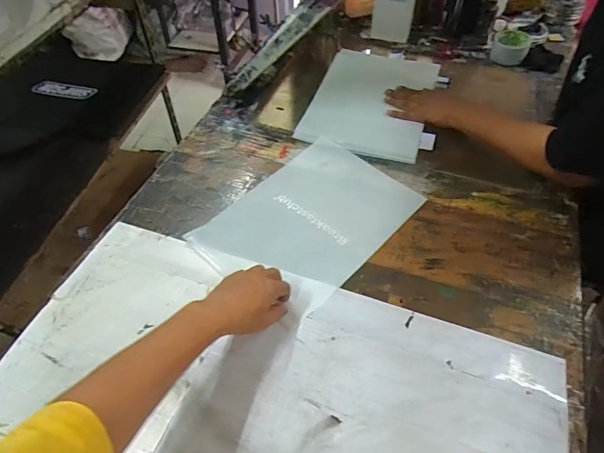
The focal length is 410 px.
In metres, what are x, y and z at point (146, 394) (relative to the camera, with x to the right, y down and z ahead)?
(-0.152, 0.164, 0.397)

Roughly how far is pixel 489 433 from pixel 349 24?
1.095 metres

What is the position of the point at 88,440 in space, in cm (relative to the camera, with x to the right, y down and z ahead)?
(-16.2, 16.3, 31.0)

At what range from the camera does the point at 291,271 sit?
64.5 centimetres

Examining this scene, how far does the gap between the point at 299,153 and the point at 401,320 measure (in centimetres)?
40.1

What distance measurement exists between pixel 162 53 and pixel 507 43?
86.12 inches

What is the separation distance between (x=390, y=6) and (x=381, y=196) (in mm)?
610

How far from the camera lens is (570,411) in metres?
0.503

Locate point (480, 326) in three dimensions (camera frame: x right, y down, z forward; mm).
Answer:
(254, 142, 580)

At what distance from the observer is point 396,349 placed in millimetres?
551

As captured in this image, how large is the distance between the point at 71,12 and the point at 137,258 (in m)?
1.028

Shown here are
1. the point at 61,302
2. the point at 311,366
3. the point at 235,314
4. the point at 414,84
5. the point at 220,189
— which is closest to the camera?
the point at 235,314

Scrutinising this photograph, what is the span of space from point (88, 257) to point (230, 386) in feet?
1.114

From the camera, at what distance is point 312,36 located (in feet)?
3.906

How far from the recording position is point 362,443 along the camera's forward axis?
1.580ft

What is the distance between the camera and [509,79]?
99.6 centimetres

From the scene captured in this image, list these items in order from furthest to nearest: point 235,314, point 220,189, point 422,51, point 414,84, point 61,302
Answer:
1. point 422,51
2. point 414,84
3. point 220,189
4. point 61,302
5. point 235,314

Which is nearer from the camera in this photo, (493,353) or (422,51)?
(493,353)

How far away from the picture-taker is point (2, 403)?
20.85 inches

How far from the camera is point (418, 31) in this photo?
3.680 ft

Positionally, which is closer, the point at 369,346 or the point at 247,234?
the point at 369,346

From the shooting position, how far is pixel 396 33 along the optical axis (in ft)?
3.623

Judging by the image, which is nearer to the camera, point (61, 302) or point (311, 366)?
point (311, 366)
